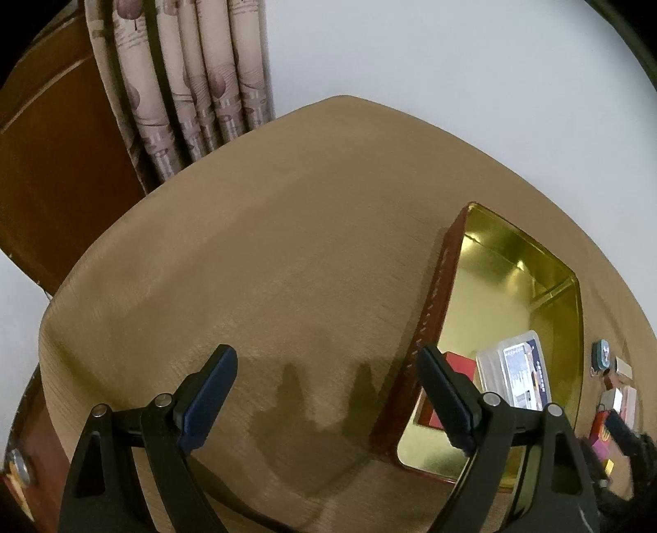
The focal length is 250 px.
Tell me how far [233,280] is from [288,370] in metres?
0.09

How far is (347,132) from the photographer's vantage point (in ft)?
1.09

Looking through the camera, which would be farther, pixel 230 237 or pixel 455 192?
pixel 455 192

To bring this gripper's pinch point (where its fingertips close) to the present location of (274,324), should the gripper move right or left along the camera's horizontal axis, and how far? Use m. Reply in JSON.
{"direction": "left", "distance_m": 0.039}

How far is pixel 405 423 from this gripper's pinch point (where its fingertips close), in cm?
5.8

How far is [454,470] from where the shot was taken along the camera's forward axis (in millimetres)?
129

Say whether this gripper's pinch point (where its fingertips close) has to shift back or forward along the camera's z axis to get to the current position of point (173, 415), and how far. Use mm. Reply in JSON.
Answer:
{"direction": "back", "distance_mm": 74}

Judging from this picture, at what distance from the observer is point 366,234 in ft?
0.76

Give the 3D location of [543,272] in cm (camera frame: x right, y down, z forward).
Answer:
(23.0, -0.9, 20.0)

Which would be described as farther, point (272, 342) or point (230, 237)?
point (230, 237)

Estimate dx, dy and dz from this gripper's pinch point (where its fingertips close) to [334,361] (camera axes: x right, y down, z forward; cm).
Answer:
(0.5, 2.2, 4.2)

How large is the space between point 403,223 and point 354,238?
0.184 feet

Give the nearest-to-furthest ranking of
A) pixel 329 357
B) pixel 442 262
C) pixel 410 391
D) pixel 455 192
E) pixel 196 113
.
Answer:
pixel 410 391 → pixel 329 357 → pixel 442 262 → pixel 455 192 → pixel 196 113

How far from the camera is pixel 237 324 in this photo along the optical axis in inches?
7.13

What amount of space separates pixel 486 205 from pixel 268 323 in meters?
0.29

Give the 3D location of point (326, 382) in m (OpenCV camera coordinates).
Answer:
(-0.001, 0.069, 0.164)

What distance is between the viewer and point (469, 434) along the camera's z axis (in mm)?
55

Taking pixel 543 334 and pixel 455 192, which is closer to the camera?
pixel 543 334

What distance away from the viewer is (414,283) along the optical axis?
8.14 inches

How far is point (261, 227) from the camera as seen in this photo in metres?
0.23

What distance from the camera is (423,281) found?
208 millimetres

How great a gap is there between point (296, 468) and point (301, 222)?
0.20 meters

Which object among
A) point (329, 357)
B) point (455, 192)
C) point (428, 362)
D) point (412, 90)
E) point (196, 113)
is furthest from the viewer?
point (196, 113)

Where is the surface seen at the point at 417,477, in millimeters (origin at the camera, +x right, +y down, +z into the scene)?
(63, 138, 130)

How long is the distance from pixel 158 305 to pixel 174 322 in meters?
0.03

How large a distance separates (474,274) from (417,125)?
317 mm

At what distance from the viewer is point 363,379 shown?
166 millimetres
